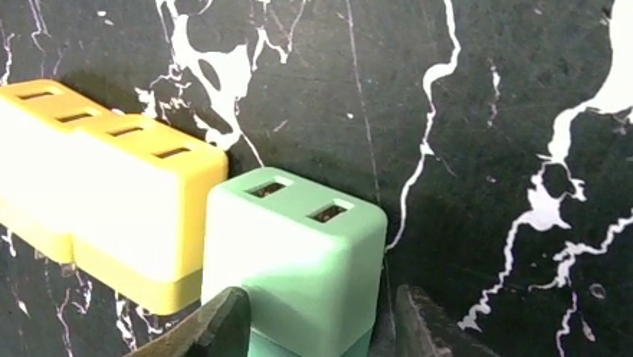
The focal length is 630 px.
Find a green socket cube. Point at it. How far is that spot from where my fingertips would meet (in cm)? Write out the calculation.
Where the fingertips would meet: pixel (319, 299), depth ≈ 14.9 cm
Green socket cube: pixel (294, 246), depth ≈ 13.9 cm
Ahead = object depth − fingertip depth = 13.9 − 14.9 = -1.0 cm
Right of the fingertips ≈ -0.5 cm
Down from the fingertips ≈ -1.3 cm
Distance = √(ahead² + right² + down²) = √((-1.0)² + (-0.5)² + (-1.3)²) = 1.7 cm
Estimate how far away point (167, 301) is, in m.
0.172
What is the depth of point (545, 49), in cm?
12.0
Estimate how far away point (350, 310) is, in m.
0.143
